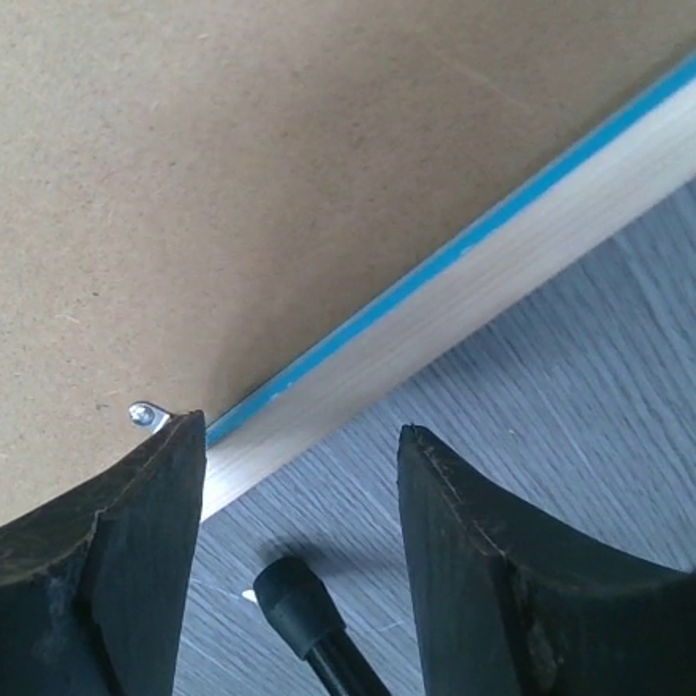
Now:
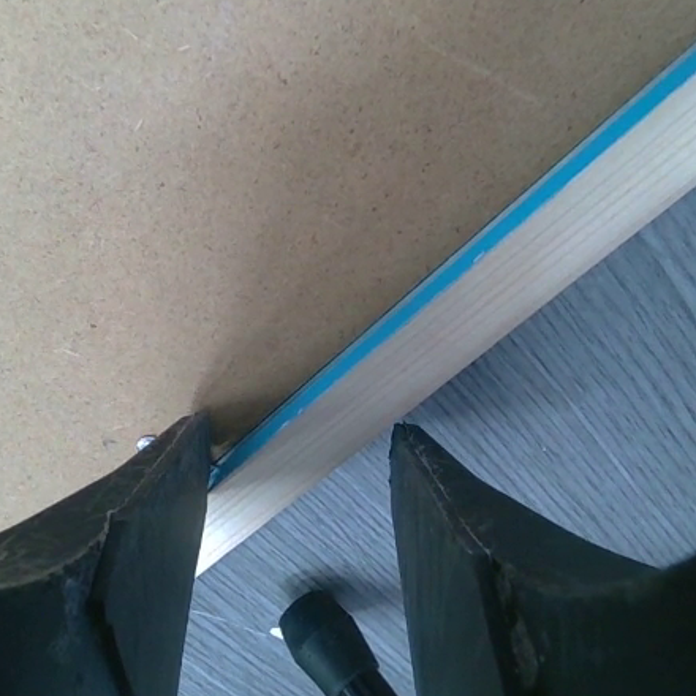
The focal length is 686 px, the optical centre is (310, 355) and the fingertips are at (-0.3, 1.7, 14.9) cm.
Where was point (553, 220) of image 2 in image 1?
[533, 222]
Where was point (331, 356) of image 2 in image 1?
[321, 335]
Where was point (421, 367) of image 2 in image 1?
[405, 350]
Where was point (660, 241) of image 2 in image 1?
[630, 244]
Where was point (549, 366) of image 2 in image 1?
[521, 353]
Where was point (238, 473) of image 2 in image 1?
[224, 442]
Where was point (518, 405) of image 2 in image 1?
[488, 388]
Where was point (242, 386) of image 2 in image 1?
[235, 359]
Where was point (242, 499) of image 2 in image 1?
[226, 467]
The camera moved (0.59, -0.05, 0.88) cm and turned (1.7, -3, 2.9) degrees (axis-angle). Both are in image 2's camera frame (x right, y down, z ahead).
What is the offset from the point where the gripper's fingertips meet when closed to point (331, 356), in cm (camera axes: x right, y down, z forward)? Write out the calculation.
Match in image 1: (321, 335)
Lens distortion: small
With the camera's turn undone = (321, 335) rotated by (-1.7, 3, -2.9) degrees = (356, 354)
Shift in x = 356 − 331 = 25 px
Pixels from centre = 356 − 310 = 46 px
Depth = (focal length × move right − pixels from centre × move ahead) / shift = (686 × 0.59 − 46 × 0.88) / 25 = (404.74 − 40.48) / 25 = 364.26 / 25 = 14.6 cm
Right of the camera = (x − centre x) × depth / focal length = (331 − 310) × 14.6 / 686 = 0.4 cm
Down from the camera = (y − centre y) × depth / focal length = (356 − 355) × 14.6 / 686 = 0.0 cm
From the fingertips = (right, down, depth) − fingertips = (0.4, 0.0, 14.6) − (-0.3, 1.7, 14.9) = (0.7, -1.7, -0.3) cm
Is that point where the fingertips would close? maybe
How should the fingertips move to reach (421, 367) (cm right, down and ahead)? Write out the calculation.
Match in image 1: (405, 350)
Lens distortion: small
With the camera's turn undone = (405, 350) rotated by (-1.7, 3, -2.9) degrees = (442, 365)
Shift in x = 442 − 421 = 21 px
Pixels from centre = 442 − 310 = 132 px
Depth = (focal length × move right − pixels from centre × move ahead) / shift = (686 × 0.59 − 132 × 0.88) / 21 = (404.74 − 116.16) / 21 = 288.58 / 21 = 13.7 cm
Right of the camera = (x − centre x) × depth / focal length = (421 − 310) × 13.7 / 686 = 2.2 cm
Down from the camera = (y − centre y) × depth / focal length = (367 − 355) × 13.7 / 686 = 0.2 cm
From the fingertips = (right, down, depth) − fingertips = (2.2, 0.2, 13.7) − (-0.3, 1.7, 14.9) = (2.5, -1.5, -1.2) cm
Is that point where the fingertips would close? no
